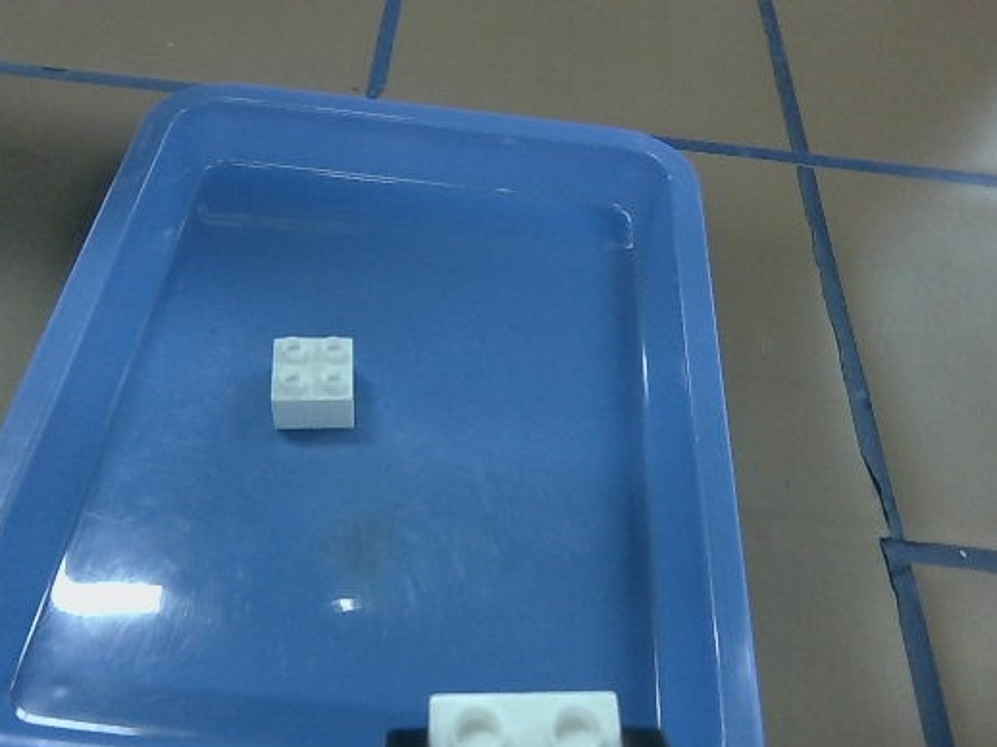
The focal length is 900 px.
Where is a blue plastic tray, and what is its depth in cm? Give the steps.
Location: (191, 605)
Edge pixels: (7, 423), (735, 497)
Size in pixels = √((735 - 7)² + (497 - 423)²) = 732 px
True size ≈ 26.5 cm
Distance from the camera = focal length × true size / size in pixels = 900 × 26.5 / 732 = 32.6 cm
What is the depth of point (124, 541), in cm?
33.0
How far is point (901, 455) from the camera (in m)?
0.382
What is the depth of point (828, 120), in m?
0.519
